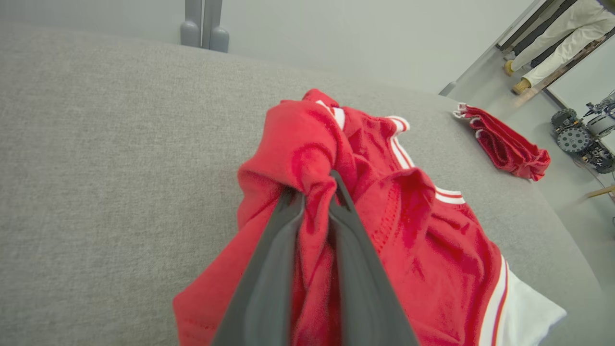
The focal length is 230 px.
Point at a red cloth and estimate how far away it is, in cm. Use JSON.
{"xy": [517, 156], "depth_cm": 36.1}
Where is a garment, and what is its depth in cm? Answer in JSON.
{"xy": [455, 284], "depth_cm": 21.0}
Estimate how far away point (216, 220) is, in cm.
16.8
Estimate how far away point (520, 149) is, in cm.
36.1
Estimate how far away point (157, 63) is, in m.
0.24
